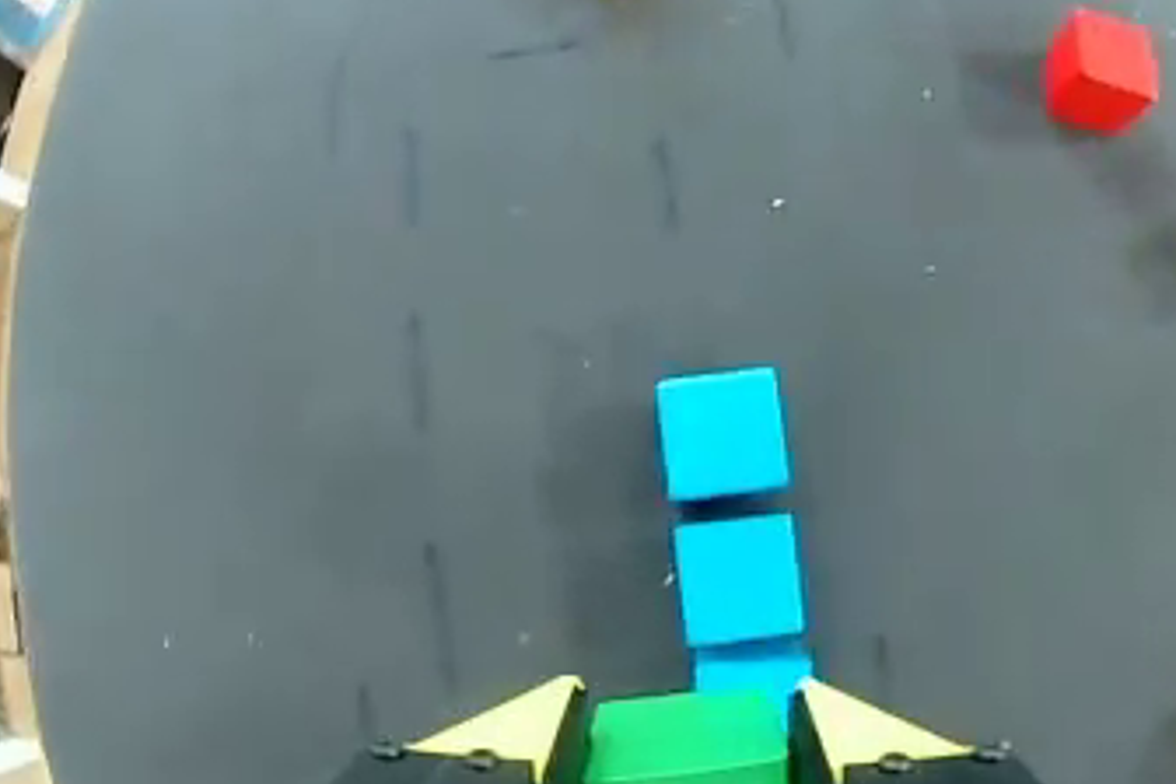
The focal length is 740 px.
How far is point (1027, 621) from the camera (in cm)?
20.7
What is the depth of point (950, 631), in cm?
20.7
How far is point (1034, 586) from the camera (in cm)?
20.8
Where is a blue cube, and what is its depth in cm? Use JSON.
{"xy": [719, 421], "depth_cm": 18.5}
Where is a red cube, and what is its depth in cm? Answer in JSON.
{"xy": [1100, 71], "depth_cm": 19.3}
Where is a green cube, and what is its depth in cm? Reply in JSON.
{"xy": [691, 764], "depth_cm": 9.3}
